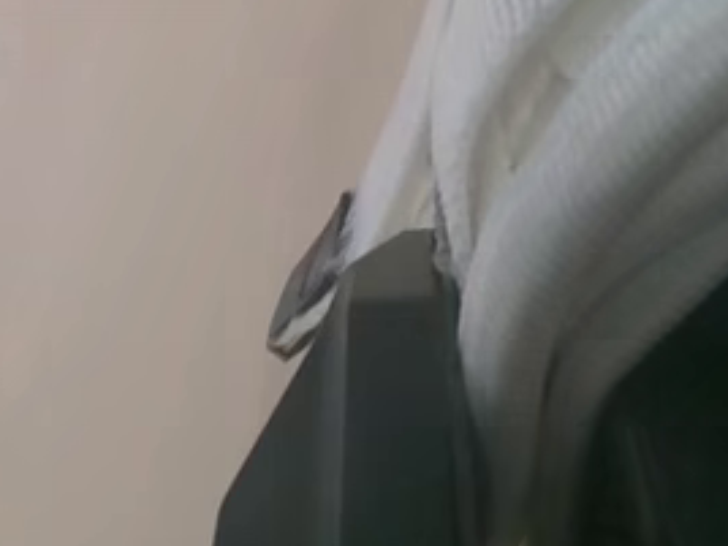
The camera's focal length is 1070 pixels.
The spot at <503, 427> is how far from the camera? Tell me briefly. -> Depth: 7.0 centimeters.
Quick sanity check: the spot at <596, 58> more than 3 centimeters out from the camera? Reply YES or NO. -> YES
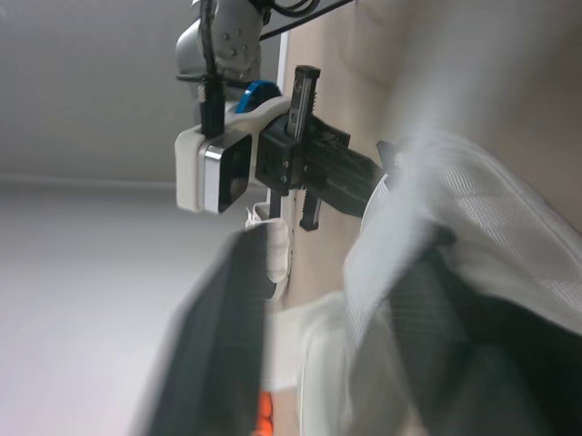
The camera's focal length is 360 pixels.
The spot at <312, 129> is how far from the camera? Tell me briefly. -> Depth: 23.6 centimeters.
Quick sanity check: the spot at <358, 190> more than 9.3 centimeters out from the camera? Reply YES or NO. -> YES
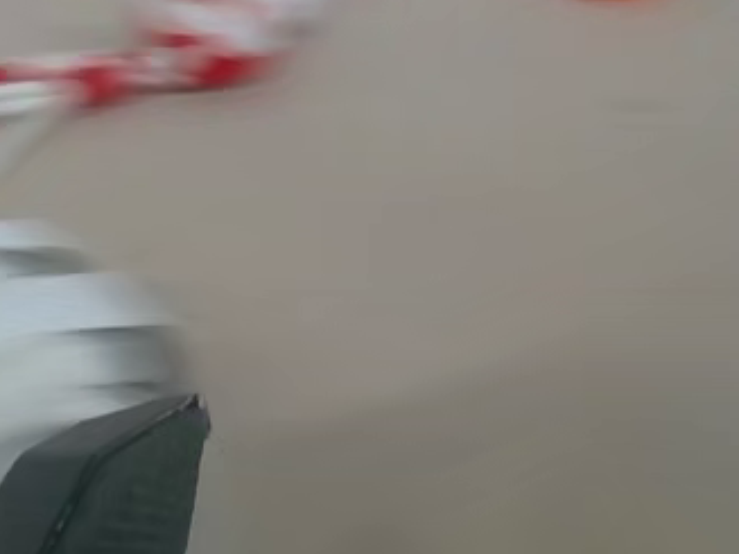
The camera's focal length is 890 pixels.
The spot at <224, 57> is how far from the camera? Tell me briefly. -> Depth: 39.6 centimeters.
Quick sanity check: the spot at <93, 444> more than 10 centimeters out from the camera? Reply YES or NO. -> NO
